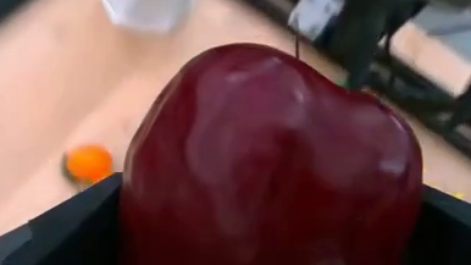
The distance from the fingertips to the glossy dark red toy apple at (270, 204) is 3.9 centimeters.
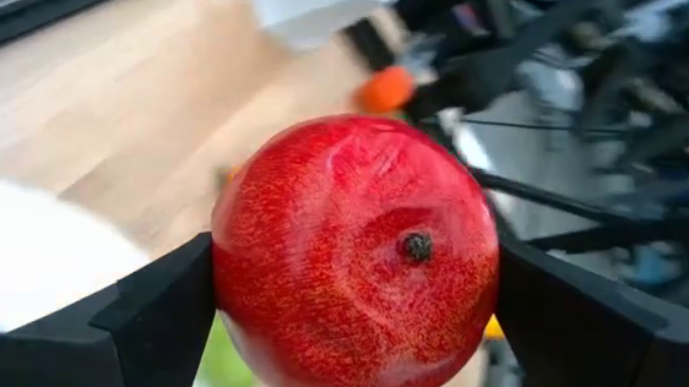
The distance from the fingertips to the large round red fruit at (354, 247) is 3.2 centimeters.
